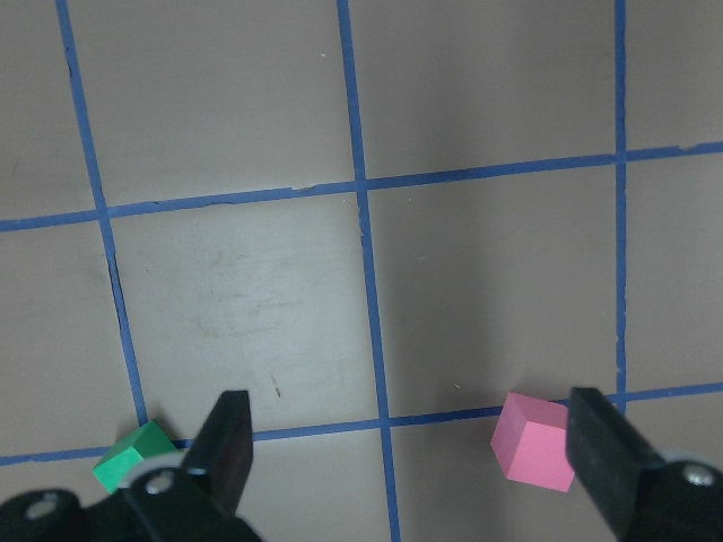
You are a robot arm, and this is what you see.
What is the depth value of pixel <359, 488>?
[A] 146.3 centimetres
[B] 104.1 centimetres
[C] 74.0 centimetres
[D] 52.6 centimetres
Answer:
[D] 52.6 centimetres
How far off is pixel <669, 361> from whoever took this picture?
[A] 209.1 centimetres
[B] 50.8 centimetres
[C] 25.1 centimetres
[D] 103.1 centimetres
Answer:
[B] 50.8 centimetres
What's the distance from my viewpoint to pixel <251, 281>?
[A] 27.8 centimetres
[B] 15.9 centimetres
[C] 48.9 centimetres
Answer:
[C] 48.9 centimetres
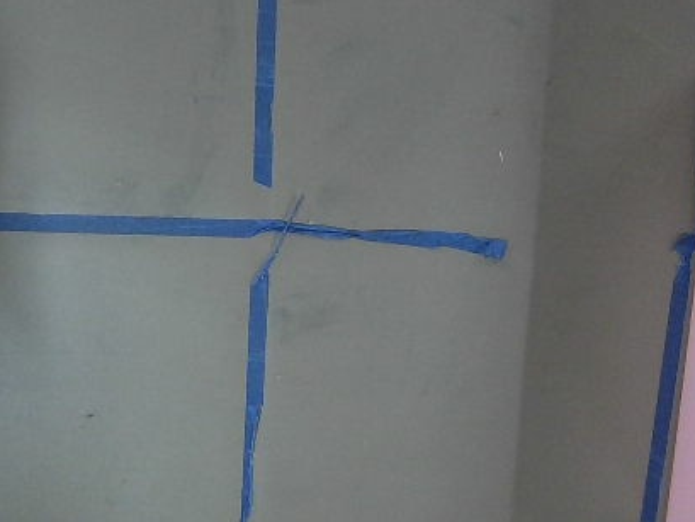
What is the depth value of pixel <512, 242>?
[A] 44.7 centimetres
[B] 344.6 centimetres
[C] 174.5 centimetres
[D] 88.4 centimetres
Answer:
[A] 44.7 centimetres
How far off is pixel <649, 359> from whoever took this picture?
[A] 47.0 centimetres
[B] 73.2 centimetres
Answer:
[A] 47.0 centimetres
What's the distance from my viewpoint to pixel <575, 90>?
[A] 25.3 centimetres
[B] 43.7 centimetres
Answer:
[B] 43.7 centimetres
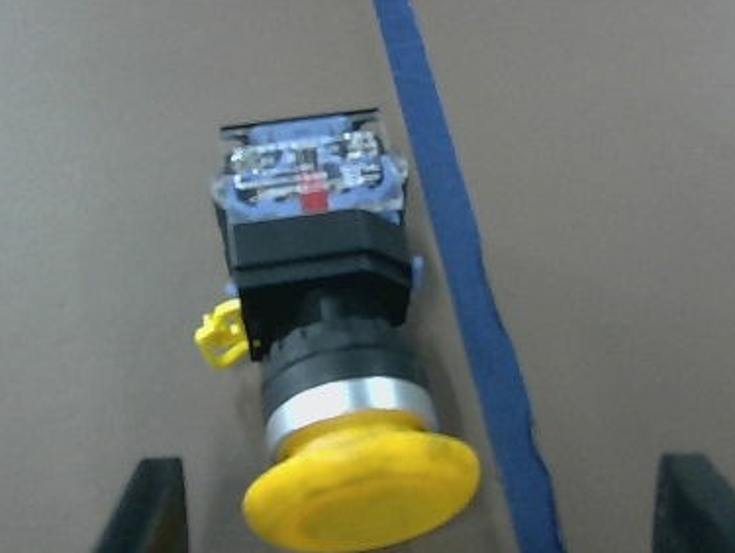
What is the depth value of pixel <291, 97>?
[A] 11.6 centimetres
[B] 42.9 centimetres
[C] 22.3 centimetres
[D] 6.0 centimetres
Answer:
[C] 22.3 centimetres
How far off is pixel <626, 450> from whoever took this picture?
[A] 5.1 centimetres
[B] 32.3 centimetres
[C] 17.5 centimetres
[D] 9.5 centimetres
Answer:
[C] 17.5 centimetres
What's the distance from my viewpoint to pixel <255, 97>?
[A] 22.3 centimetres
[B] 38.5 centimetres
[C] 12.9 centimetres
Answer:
[A] 22.3 centimetres
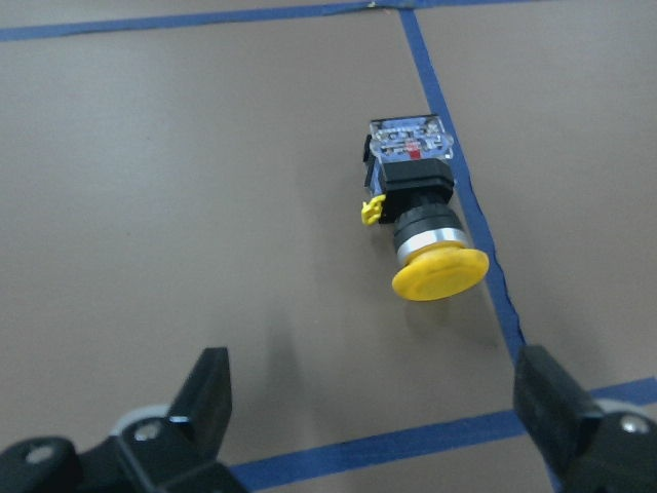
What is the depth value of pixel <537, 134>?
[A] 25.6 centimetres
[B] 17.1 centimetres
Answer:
[A] 25.6 centimetres
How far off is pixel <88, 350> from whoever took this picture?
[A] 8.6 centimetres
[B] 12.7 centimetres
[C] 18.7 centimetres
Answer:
[C] 18.7 centimetres
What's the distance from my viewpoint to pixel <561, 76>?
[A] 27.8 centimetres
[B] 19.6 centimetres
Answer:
[A] 27.8 centimetres
